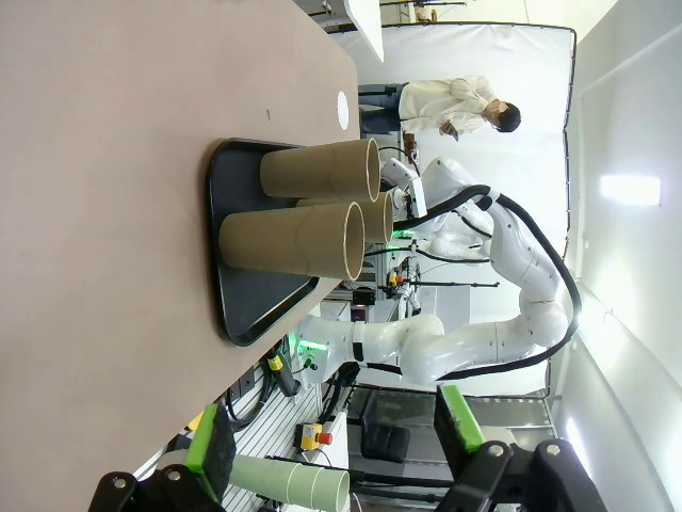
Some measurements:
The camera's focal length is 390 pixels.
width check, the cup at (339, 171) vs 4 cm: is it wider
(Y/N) Y
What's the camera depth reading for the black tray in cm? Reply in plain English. Estimated at 53.5 cm.
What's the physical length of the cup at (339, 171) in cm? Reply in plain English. Roughly 16.6 cm at its longest.
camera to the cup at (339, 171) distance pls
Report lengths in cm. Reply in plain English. Looks like 47.6 cm.
